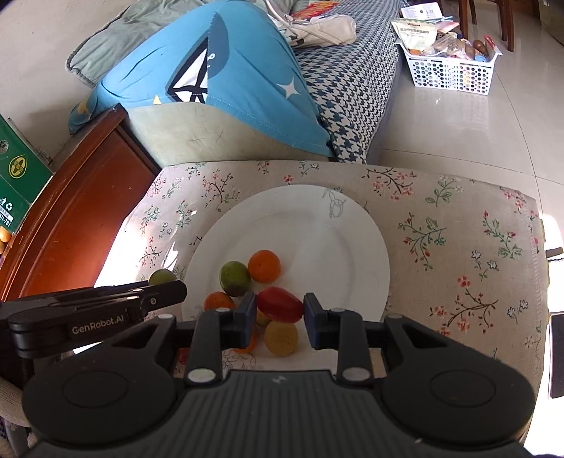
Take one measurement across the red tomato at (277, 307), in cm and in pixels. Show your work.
Physical span ≈ 1.7 cm
Endpoints: (270, 319), (288, 292)
Span in the image = √((288 - 270)² + (319 - 292)²) = 32 px
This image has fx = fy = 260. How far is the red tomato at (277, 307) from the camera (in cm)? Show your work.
Depth = focal length · physical span / span in the image = 260 · 1.7 / 32 = 13.8 cm
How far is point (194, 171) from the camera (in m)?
0.391
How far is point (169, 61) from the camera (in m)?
0.241
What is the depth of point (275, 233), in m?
0.269
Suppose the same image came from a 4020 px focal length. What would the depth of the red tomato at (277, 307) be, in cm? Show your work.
Depth = focal length · physical span / span in the image = 4020 · 1.7 / 32 = 213.6 cm
